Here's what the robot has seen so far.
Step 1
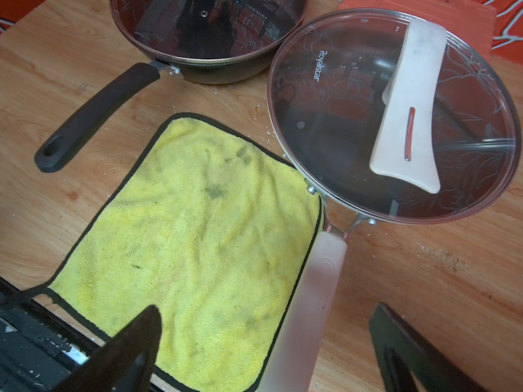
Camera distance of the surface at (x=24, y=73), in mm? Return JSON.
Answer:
{"result_mm": 405}
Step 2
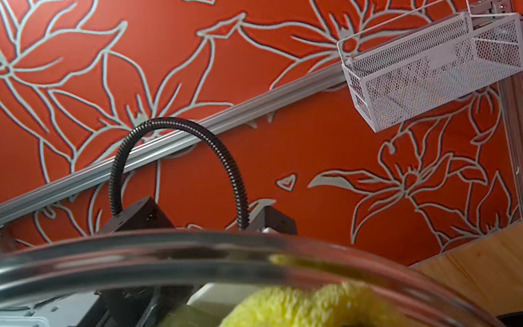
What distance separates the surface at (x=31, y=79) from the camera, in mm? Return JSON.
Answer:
{"result_mm": 656}
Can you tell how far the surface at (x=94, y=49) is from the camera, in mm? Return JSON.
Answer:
{"result_mm": 632}
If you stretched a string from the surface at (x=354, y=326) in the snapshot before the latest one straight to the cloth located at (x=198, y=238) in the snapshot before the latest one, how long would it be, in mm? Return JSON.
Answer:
{"result_mm": 223}
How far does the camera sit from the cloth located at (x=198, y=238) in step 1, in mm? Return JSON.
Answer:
{"result_mm": 302}
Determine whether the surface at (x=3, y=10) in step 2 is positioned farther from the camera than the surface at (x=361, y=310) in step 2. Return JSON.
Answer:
{"result": true}
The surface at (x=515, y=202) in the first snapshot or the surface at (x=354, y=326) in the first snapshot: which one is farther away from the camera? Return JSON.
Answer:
{"result": "surface at (x=515, y=202) in the first snapshot"}
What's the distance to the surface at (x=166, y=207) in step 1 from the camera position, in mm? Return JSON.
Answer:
{"result_mm": 318}
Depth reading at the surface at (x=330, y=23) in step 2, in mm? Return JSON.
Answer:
{"result_mm": 594}
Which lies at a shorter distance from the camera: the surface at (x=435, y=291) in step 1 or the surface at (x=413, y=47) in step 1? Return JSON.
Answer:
{"result": "surface at (x=413, y=47) in step 1"}
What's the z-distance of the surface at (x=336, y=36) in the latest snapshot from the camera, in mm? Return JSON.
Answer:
{"result_mm": 601}
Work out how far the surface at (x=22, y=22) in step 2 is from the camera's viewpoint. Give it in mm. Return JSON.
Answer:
{"result_mm": 621}
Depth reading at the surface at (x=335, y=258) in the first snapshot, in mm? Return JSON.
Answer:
{"result_mm": 198}
